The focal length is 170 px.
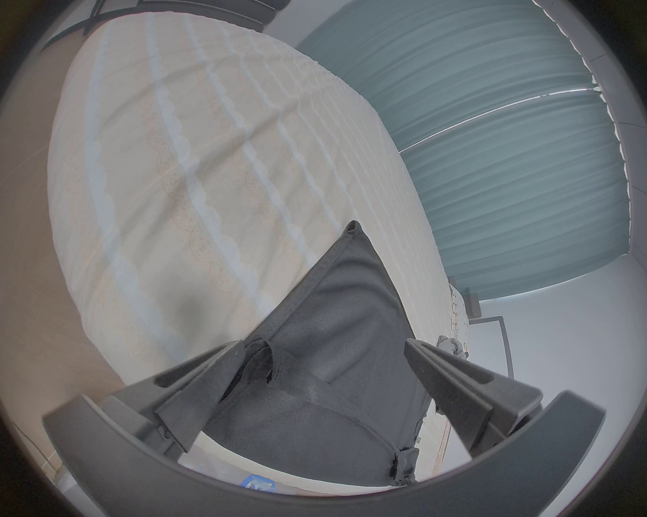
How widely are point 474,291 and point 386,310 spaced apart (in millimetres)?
1991

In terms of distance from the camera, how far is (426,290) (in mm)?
586

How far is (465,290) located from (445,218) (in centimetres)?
86.6

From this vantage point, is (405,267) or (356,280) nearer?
(356,280)

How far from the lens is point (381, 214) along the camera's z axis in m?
0.402

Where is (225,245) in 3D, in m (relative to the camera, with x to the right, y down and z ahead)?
(-0.080, -0.011, 0.133)

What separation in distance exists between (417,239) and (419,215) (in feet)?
0.918

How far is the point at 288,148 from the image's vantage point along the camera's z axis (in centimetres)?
21.6

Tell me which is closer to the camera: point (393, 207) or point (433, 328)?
point (393, 207)

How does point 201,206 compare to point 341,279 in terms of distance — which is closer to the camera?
point 201,206

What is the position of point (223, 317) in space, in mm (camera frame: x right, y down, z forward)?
(-76, 44, 119)

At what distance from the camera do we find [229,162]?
148 mm

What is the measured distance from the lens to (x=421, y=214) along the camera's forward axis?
89.6 centimetres

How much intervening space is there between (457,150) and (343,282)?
63.69 inches

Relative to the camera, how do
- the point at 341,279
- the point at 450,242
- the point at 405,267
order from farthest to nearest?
the point at 450,242 > the point at 405,267 > the point at 341,279

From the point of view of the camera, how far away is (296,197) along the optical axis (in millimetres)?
206

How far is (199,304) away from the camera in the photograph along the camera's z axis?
108 mm

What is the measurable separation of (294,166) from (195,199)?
14.0cm

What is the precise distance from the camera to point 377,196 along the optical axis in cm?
41.6

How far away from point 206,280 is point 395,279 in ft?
1.189

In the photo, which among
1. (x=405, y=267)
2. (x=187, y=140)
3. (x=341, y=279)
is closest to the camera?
(x=187, y=140)

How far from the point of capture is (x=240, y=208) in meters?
0.150

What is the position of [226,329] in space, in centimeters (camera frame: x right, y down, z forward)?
(-7.4, 5.4, 11.8)
